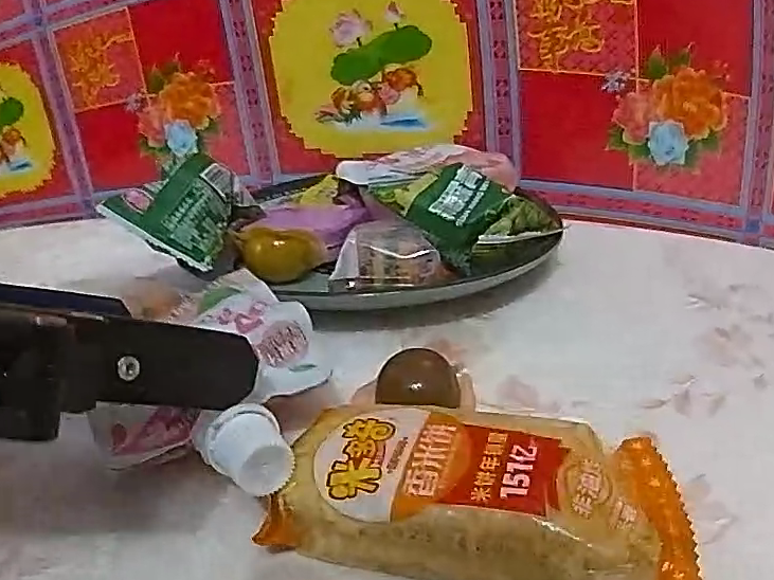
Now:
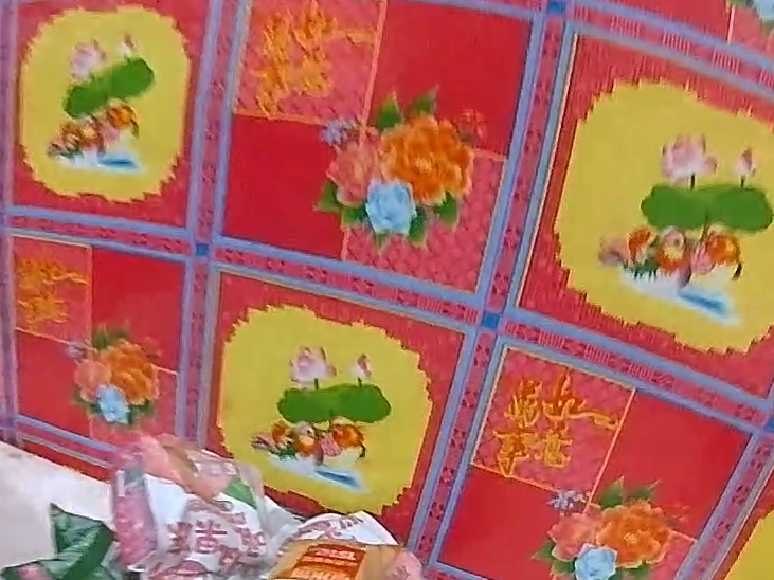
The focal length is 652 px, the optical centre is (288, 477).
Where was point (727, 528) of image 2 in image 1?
[772, 81]
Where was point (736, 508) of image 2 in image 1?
[771, 59]
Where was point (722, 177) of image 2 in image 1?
out of view
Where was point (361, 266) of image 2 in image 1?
out of view
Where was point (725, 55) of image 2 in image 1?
out of view
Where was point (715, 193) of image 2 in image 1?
out of view
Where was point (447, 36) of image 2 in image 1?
out of view
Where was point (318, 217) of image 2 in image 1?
out of view
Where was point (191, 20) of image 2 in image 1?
out of view
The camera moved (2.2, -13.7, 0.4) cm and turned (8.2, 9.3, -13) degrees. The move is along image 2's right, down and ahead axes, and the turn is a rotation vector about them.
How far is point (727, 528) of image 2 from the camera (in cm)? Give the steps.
In image 1: (772, 81)
Lens distortion: too large to triangulate
Depth by eye ≈ 27.3 cm
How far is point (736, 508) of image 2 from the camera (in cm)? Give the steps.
In image 1: (771, 59)
Lens distortion: too large to triangulate
Depth by eye ≈ 26.6 cm
